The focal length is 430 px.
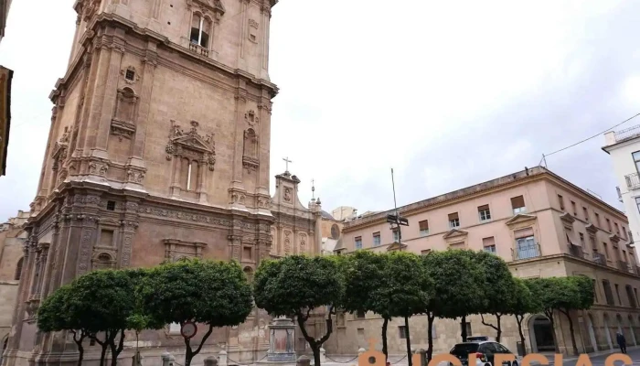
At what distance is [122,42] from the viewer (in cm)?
2456

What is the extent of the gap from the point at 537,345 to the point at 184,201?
25.6m

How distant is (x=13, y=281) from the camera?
124ft

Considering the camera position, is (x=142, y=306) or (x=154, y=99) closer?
(x=142, y=306)

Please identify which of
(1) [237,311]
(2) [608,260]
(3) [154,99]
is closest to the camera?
(1) [237,311]

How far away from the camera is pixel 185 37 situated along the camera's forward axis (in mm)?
28047

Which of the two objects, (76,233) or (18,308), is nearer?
(76,233)

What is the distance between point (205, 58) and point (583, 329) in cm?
3154

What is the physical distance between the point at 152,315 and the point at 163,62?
17216mm

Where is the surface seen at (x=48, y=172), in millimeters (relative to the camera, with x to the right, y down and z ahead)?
(-18540, -717, 29125)

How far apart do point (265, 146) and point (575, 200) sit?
25.0 metres

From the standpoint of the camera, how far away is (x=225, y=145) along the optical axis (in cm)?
2764

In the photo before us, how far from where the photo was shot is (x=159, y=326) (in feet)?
52.0

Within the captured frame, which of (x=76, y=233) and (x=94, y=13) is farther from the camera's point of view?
(x=94, y=13)

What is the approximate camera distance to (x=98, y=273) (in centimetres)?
1631

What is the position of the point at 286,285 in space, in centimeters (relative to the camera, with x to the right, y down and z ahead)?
(-115, 352, 1476)

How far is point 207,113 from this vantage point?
27406mm

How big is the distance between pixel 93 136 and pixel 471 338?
22777 mm

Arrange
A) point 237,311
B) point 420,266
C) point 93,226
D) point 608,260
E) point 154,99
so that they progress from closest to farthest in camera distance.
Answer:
point 237,311 → point 420,266 → point 93,226 → point 154,99 → point 608,260

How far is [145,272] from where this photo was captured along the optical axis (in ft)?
56.0

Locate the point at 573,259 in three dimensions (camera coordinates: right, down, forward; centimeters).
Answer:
(1788, 538, 3011)

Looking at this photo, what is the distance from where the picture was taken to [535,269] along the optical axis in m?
30.4

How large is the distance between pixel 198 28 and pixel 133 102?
26.2 feet
